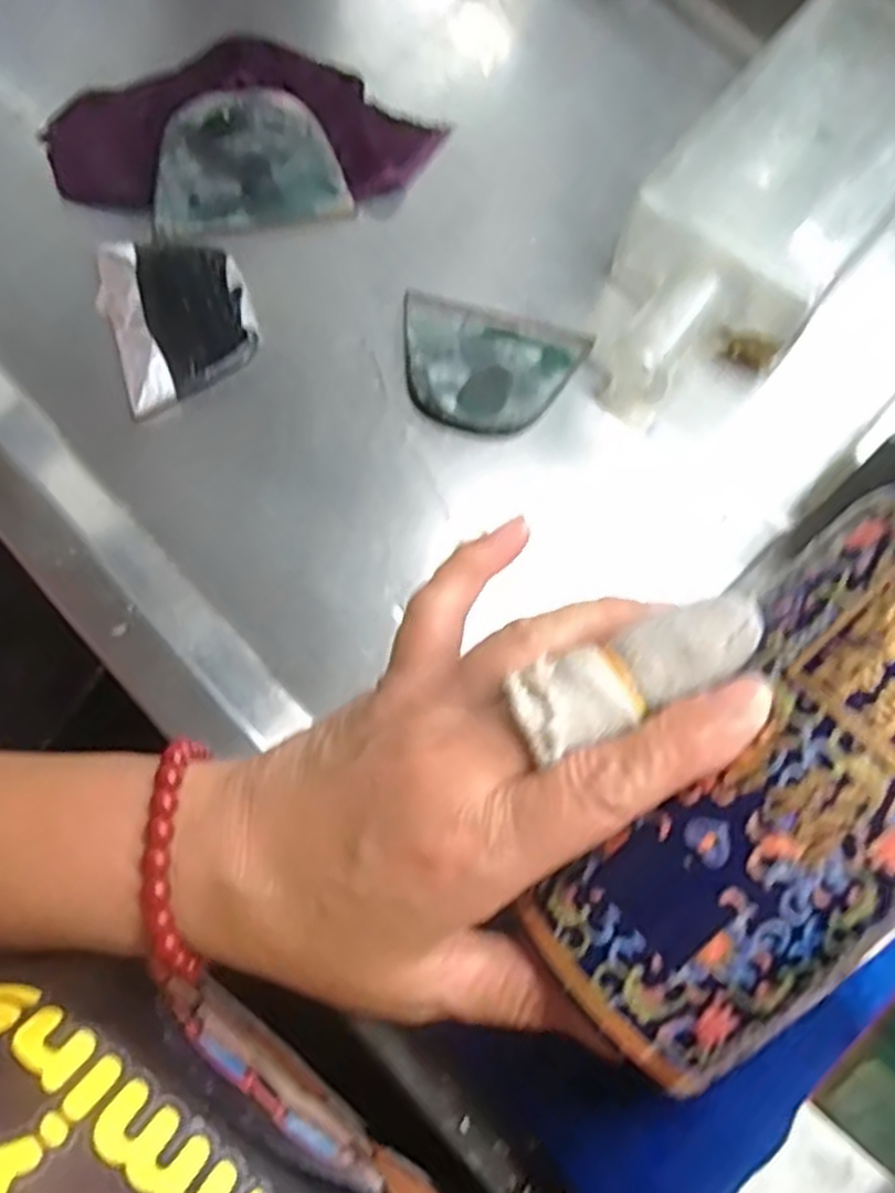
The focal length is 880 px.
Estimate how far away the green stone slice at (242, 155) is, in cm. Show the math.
Opposite edges: (153, 202), (354, 202)
True span ≈ 9.1 cm
Span in pixels = 354 - 153 = 201 px
Depth = focal length × true span / span in pixels = 880 × 9.1 / 201 = 39.8 cm
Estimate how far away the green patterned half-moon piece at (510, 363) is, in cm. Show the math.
Opposite edges: (403, 300), (592, 348)
True span ≈ 8.4 cm
Span in pixels = √((592 - 403)² + (348 - 300)²) = 195 px
Depth = focal length × true span / span in pixels = 880 × 8.4 / 195 = 37.9 cm
